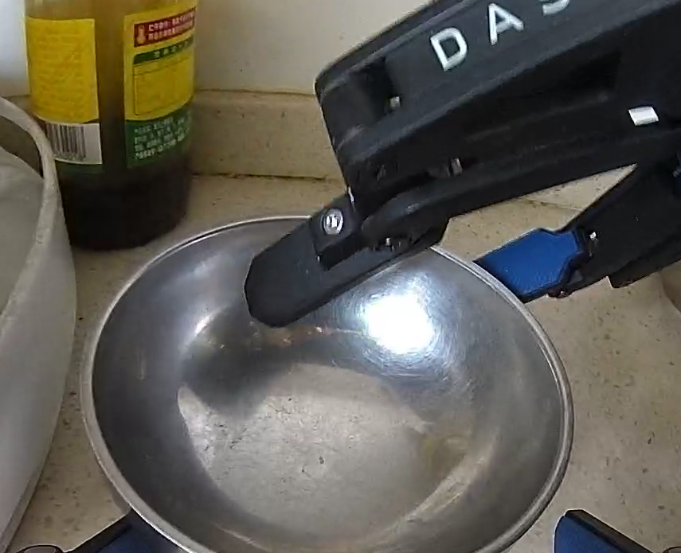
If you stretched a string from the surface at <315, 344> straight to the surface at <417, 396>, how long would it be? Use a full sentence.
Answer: The vector from the surface at <315, 344> to the surface at <417, 396> has a length of 3.1 cm.
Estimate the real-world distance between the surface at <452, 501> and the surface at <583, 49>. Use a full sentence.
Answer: The direct distance between the surface at <452, 501> and the surface at <583, 49> works out to 11.0 cm.
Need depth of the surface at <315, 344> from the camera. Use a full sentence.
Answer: Relative to the camera, the surface at <315, 344> sits at a depth of 16.2 cm.
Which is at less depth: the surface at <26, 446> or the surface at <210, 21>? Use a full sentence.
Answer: Between the surface at <26, 446> and the surface at <210, 21>, the one closer to the camera is the surface at <26, 446>.
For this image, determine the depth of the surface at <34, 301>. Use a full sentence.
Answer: The camera sees the surface at <34, 301> at a depth of 13.2 cm.
